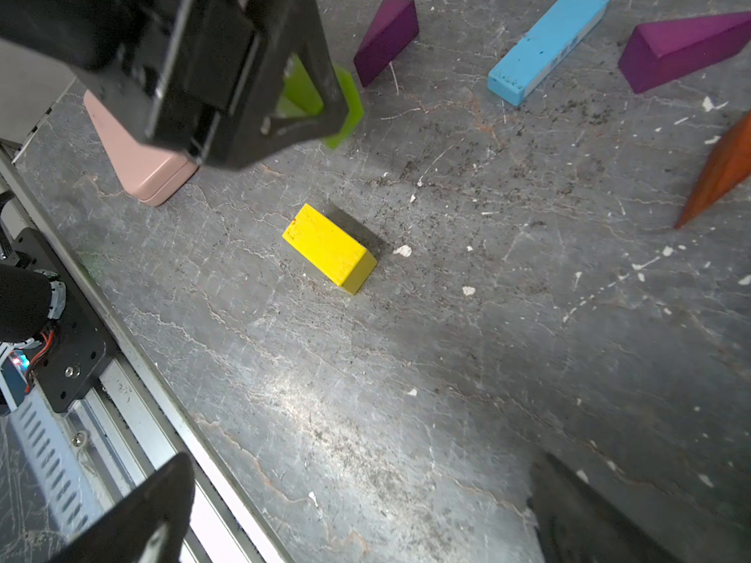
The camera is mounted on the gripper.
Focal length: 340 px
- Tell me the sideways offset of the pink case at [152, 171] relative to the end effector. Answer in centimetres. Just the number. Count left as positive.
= 19.3
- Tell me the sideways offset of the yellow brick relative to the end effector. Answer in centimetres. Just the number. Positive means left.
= 2.0
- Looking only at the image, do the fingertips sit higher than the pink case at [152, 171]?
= No.
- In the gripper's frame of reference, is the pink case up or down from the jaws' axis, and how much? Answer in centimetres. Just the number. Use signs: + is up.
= 3.0
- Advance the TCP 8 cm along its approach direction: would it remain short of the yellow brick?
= Yes.
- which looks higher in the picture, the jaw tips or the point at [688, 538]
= The jaw tips.
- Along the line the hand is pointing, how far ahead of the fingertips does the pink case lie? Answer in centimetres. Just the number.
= 24.1
